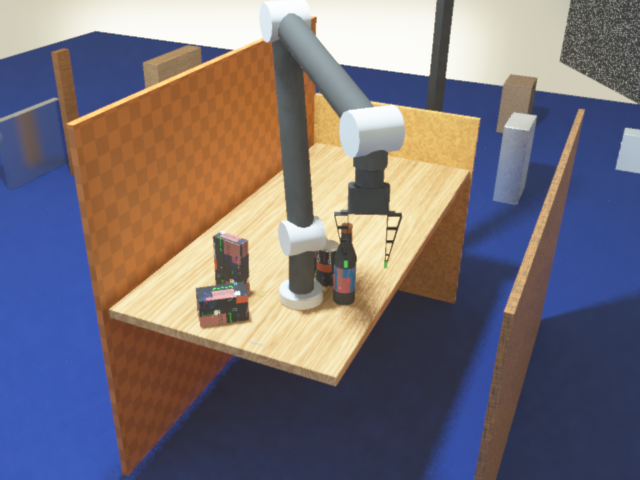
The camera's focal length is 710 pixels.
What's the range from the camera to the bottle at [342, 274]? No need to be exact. Approx. 1.9 metres.
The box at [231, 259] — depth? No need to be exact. Approx. 1.9 metres.
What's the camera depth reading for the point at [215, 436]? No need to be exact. Approx. 2.3 metres.
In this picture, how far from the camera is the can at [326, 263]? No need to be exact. Approx. 2.0 metres.
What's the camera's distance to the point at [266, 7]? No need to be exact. Approx. 1.6 metres.
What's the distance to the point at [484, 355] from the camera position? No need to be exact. Approx. 2.7 metres.
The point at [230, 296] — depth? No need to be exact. Approx. 1.8 metres.
